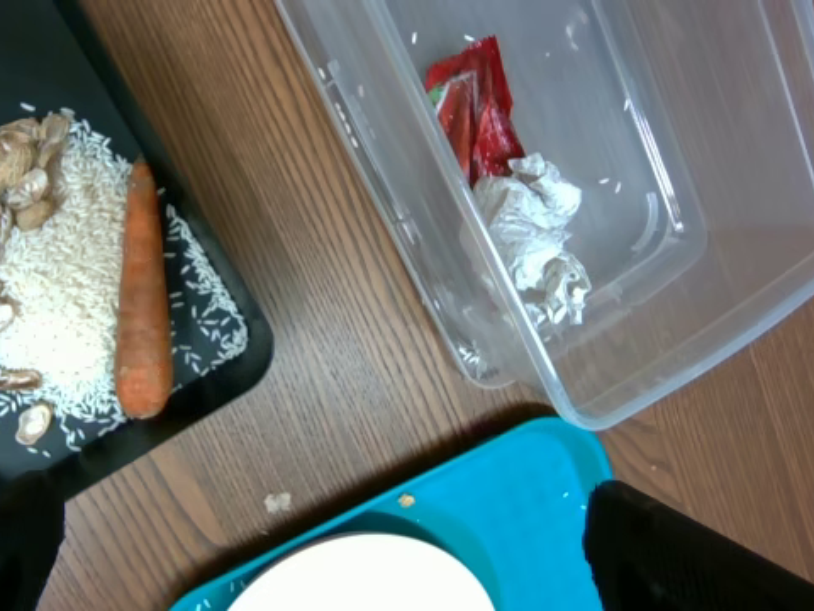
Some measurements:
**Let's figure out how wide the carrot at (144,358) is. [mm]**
21 mm wide.

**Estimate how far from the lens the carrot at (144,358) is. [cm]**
The carrot at (144,358) sits about 26.4 cm away.

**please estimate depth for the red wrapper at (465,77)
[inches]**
The camera is 11.4 in from the red wrapper at (465,77).

